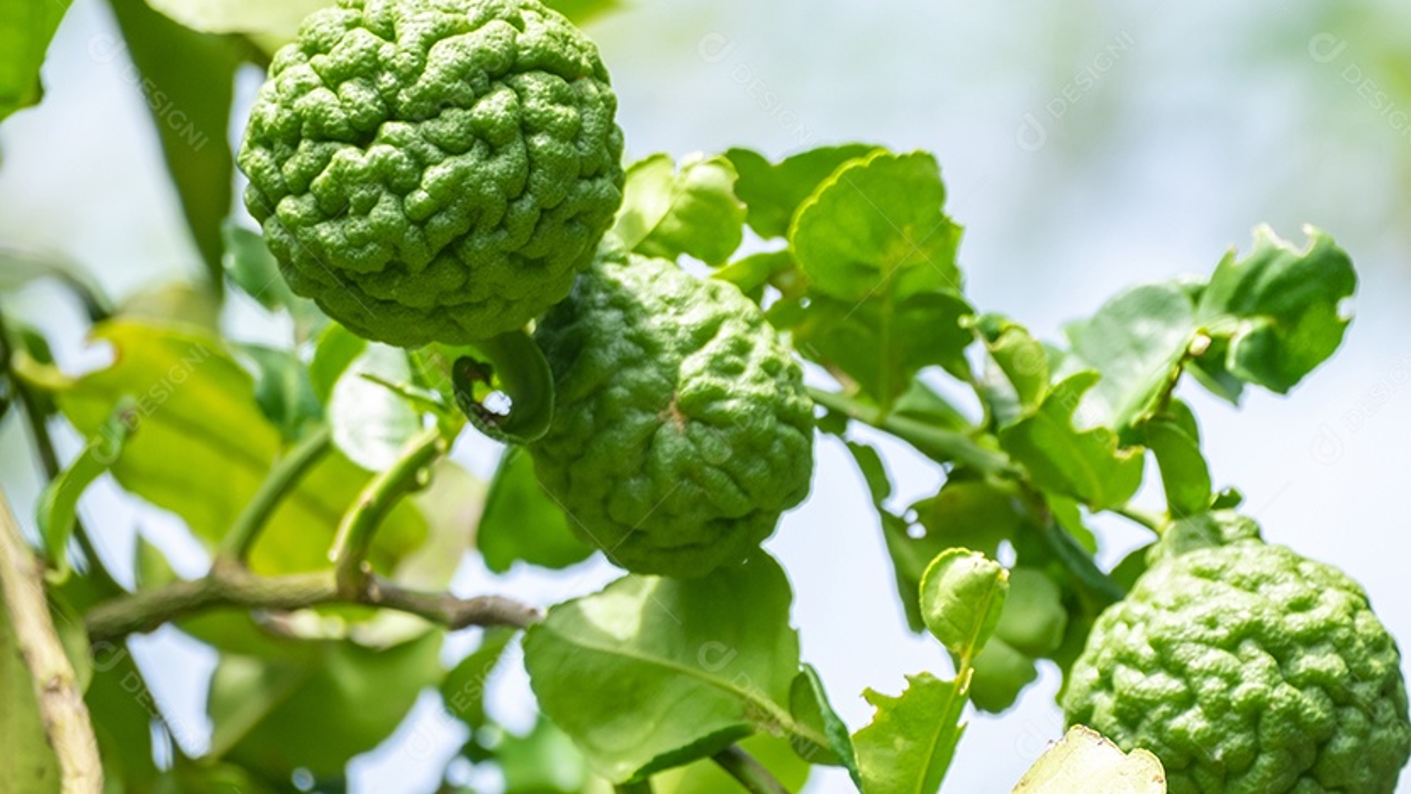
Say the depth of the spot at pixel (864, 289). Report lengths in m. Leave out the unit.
0.392
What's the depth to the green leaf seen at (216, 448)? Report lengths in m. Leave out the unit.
0.458
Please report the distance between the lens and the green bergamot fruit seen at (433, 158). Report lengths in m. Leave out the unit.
0.343
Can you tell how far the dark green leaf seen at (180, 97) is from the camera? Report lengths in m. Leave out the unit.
0.483
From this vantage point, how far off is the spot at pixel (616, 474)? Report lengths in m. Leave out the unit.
0.358
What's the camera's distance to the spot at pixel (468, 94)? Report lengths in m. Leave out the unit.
0.345
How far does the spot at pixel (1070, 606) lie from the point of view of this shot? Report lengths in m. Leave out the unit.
0.394
